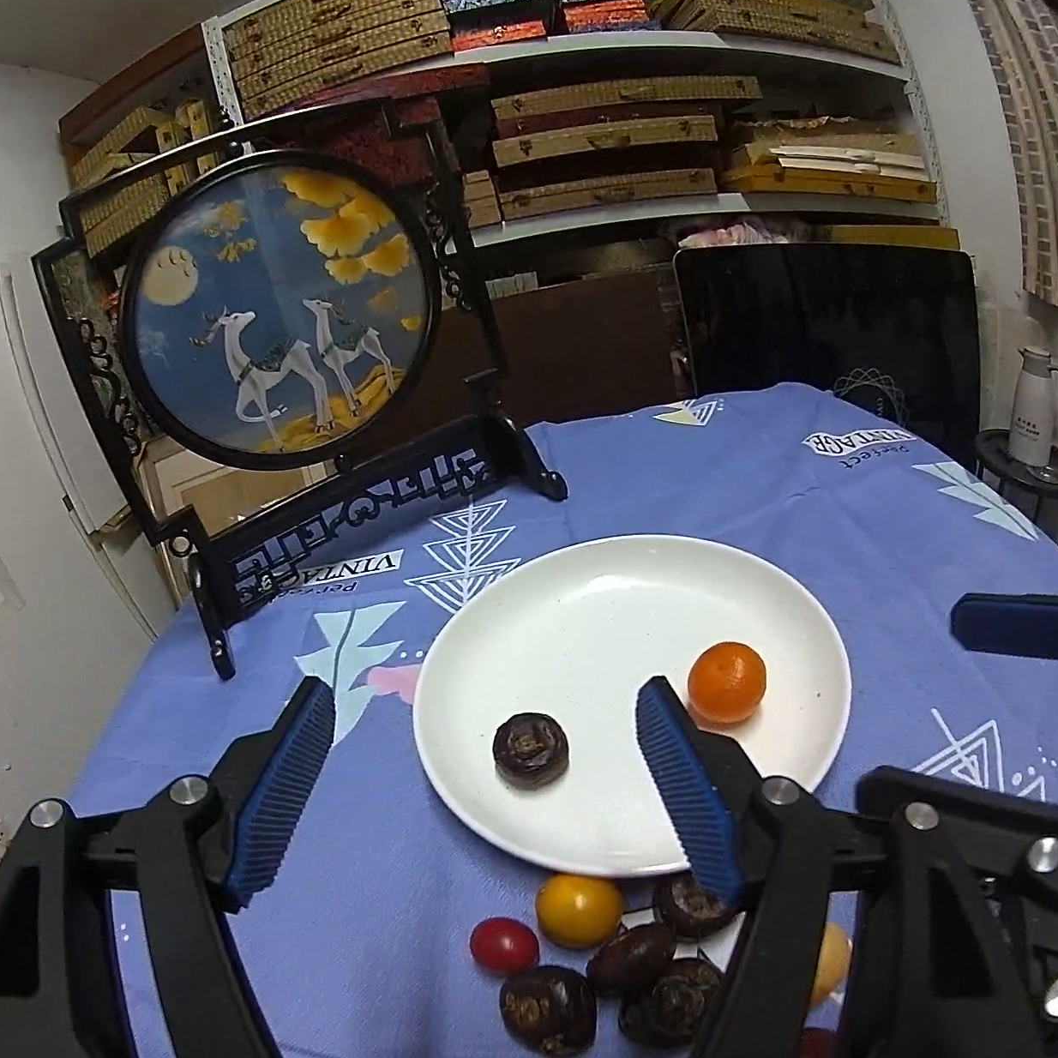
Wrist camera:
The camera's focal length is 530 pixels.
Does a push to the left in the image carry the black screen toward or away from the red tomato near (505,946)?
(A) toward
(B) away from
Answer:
B
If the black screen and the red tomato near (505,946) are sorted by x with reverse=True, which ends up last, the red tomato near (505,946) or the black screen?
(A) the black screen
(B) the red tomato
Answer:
A
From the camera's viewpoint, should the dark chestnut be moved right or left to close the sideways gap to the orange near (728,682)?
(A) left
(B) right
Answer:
B
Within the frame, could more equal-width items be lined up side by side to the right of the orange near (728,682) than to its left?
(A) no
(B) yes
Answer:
A
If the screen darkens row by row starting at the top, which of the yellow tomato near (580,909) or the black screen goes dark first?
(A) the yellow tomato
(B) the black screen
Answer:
B
